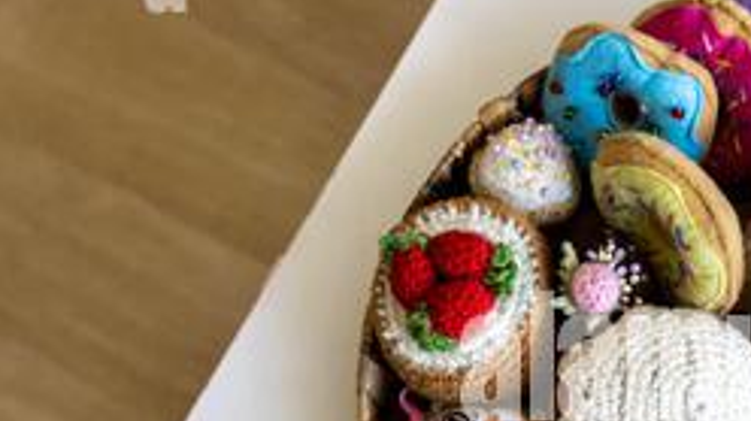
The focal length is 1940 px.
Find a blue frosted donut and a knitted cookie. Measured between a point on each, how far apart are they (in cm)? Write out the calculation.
Blue frosted donut: at (628, 92), depth ≈ 76.5 cm
Knitted cookie: at (664, 416), depth ≈ 74.8 cm
Gap across the image ≈ 12.8 cm
Depth gap = 76.5 − 74.8 = 1.7 cm
Distance = √(gap across the image² + depth gap²) = √(12.8² + 1.7²) = 12.9 cm
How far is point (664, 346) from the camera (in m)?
0.754
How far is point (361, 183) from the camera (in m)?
0.856
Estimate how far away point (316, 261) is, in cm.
84.9
